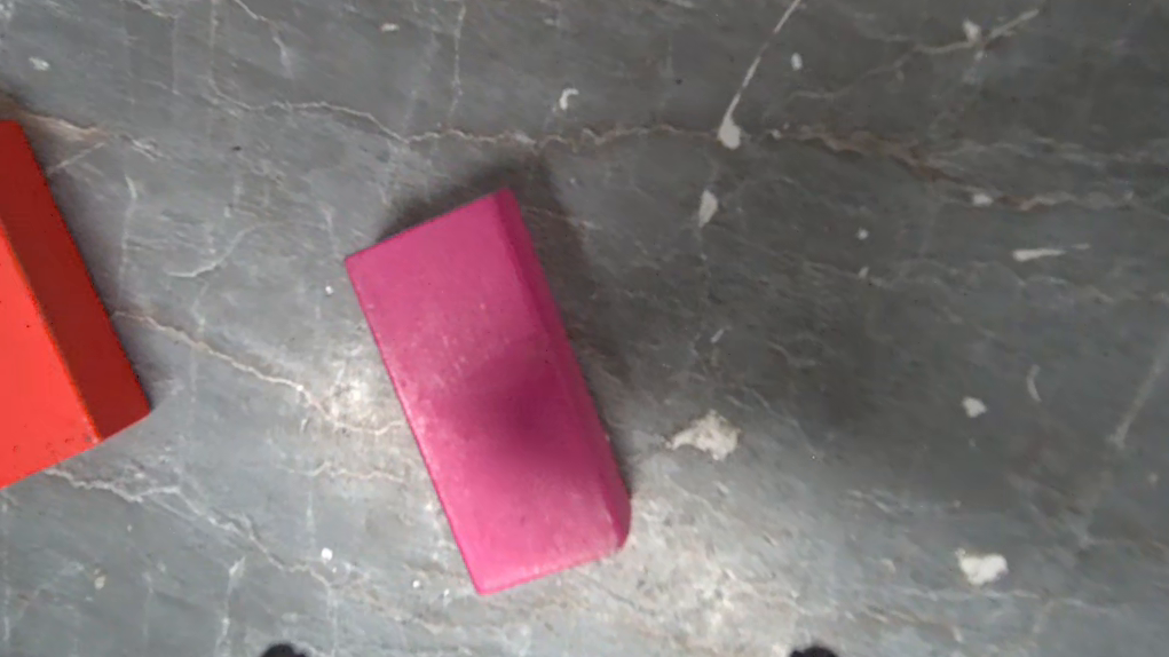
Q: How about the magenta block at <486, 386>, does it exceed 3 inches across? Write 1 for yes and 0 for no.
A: 0
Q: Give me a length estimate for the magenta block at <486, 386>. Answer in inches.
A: 2.4 inches.
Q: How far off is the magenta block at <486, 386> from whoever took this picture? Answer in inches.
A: 5.1 inches.
